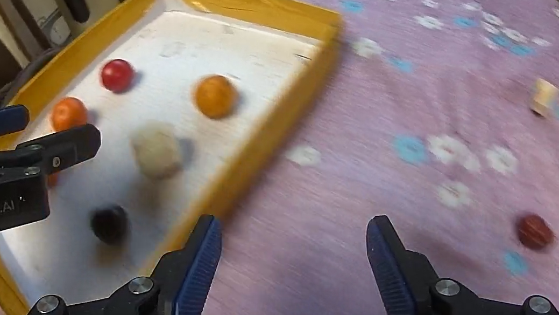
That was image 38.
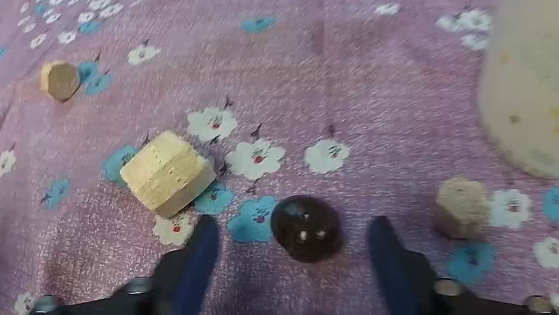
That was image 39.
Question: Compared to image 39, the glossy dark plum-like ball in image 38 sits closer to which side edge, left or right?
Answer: Left

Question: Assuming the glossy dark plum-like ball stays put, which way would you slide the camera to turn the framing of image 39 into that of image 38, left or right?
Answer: Right

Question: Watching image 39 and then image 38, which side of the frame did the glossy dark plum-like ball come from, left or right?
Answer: Right

